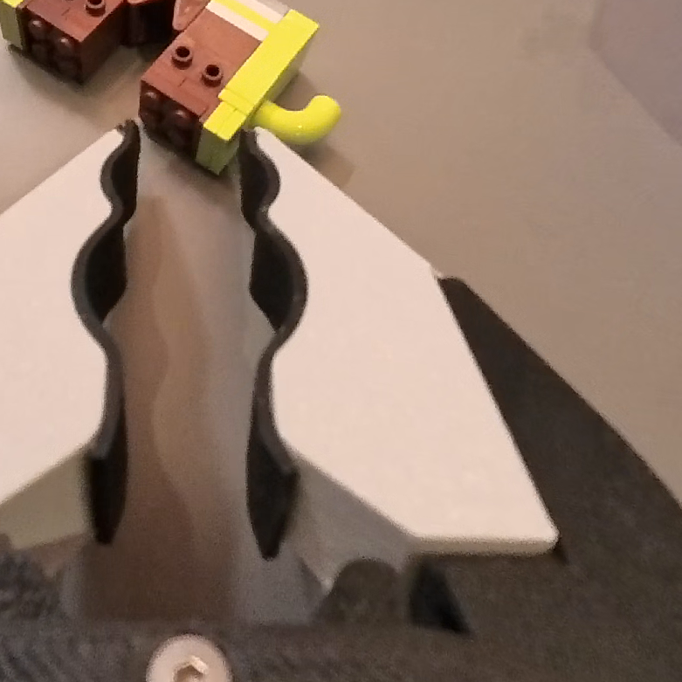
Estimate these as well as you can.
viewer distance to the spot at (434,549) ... 7.1 cm
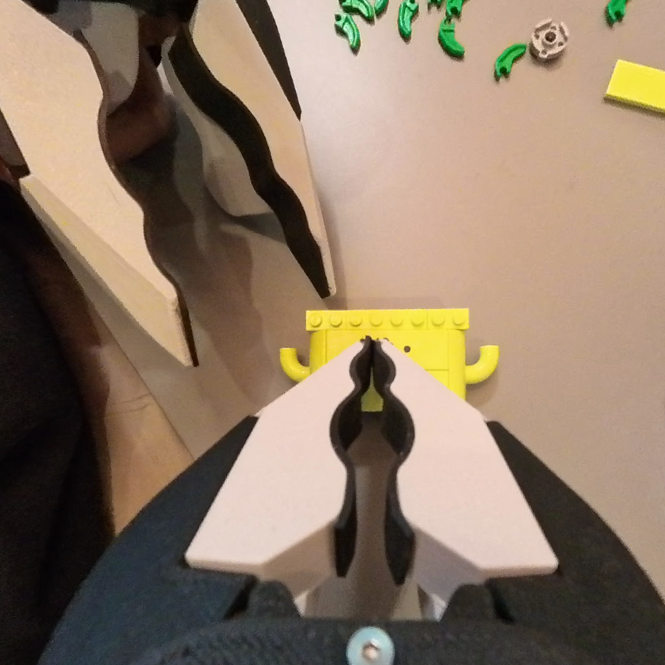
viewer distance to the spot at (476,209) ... 18.5 cm
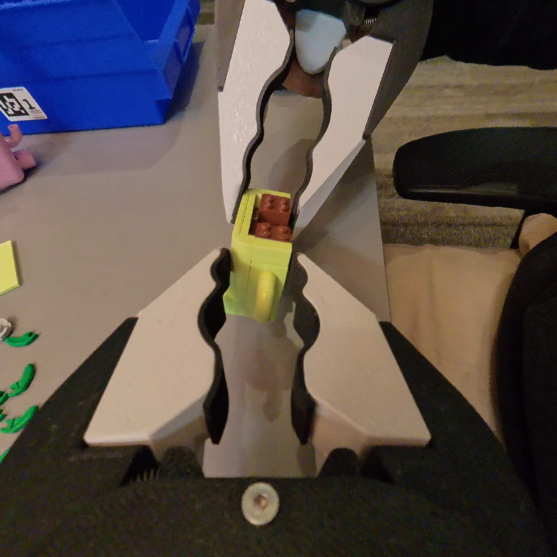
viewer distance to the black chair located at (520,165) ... 28.2 cm
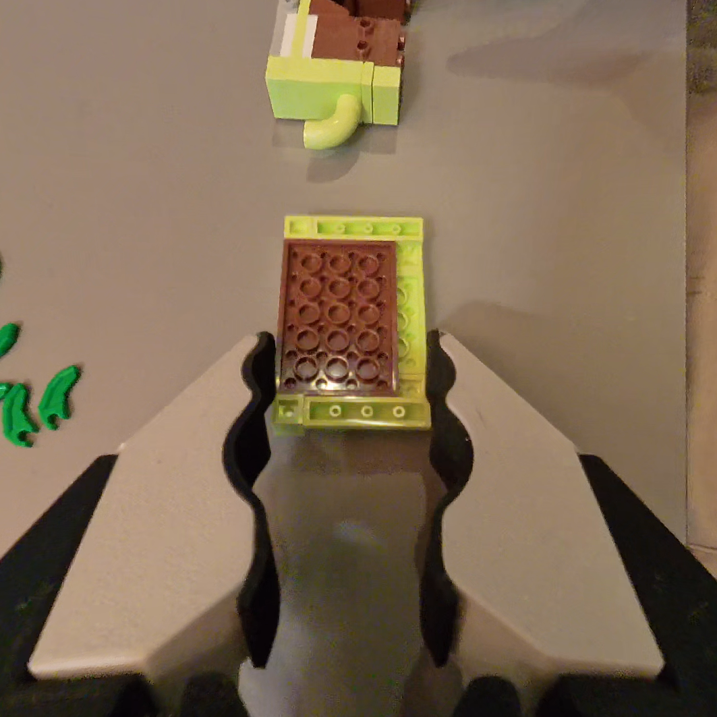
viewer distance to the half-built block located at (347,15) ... 17.6 cm
